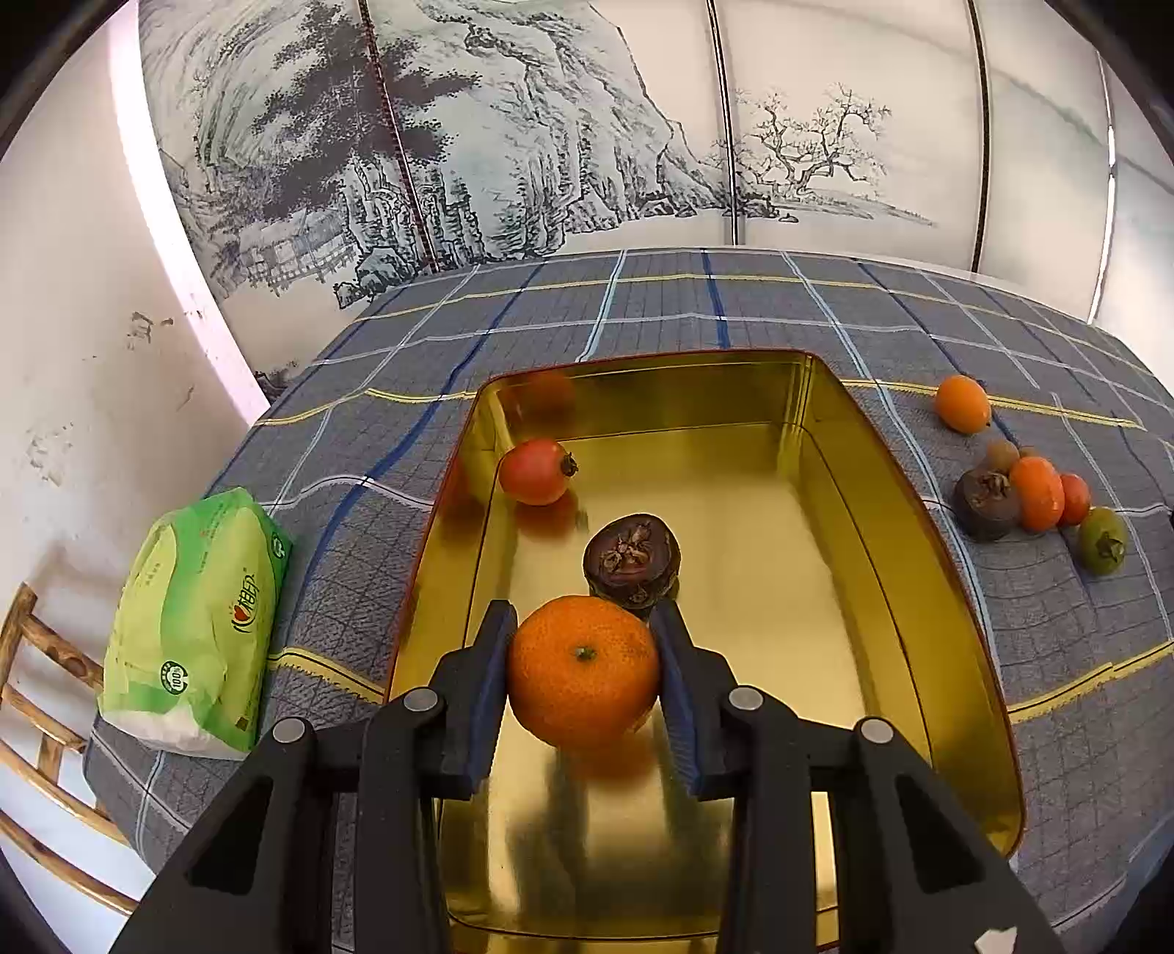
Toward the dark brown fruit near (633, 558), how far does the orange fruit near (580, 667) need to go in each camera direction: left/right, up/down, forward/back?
1.9 cm right, then 1.4 cm up, then 7.5 cm forward
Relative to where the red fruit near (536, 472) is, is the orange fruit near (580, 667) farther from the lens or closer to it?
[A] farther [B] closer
B
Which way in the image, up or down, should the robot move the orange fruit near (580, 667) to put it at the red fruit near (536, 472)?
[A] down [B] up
B
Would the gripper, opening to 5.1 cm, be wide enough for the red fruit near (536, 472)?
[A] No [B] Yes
B
